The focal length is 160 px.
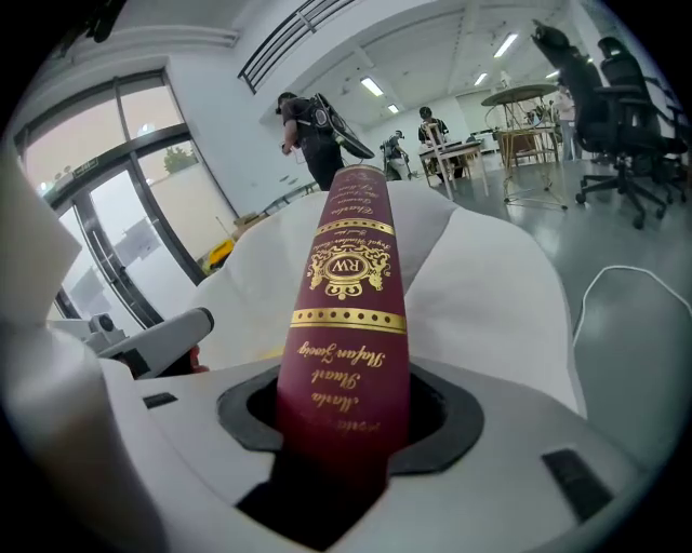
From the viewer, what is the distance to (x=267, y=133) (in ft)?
7.505

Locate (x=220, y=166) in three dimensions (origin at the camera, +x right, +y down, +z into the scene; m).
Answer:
(-1.879, -1.566, 1.743)

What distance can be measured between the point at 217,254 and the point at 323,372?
259.1 cm

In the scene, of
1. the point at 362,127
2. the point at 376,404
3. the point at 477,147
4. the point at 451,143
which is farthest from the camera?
the point at 362,127

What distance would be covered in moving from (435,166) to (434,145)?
1.296m

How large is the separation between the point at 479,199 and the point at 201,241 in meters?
3.215

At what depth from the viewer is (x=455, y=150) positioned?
0.950 metres

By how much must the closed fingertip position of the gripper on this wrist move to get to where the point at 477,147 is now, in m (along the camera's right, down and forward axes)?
(0.950, -0.987, 0.718)

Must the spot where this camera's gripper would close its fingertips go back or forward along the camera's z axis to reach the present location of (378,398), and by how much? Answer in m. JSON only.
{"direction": "back", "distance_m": 0.049}

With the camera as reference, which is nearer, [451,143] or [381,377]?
[381,377]

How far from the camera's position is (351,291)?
0.074 meters

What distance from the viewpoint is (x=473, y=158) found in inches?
132.52

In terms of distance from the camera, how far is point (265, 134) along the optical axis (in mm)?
2257

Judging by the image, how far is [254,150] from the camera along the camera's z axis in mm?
2134

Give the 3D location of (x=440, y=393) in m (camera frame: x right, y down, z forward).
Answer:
(0.045, 0.059, 0.064)

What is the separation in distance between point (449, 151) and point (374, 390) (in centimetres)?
163.3

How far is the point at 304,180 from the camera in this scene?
2.717 meters

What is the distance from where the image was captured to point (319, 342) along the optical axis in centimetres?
6.7

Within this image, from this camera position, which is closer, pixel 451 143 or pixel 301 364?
pixel 301 364

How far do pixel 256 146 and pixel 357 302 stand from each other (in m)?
3.431

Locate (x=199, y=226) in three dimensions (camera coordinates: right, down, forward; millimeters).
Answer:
(-2108, -676, 1769)

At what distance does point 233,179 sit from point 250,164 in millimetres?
425

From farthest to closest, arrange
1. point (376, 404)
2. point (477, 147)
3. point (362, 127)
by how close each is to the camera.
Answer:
1. point (362, 127)
2. point (477, 147)
3. point (376, 404)

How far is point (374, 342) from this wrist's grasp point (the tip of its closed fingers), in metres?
0.051

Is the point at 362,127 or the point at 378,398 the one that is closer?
the point at 378,398

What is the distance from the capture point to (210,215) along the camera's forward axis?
74.02 inches
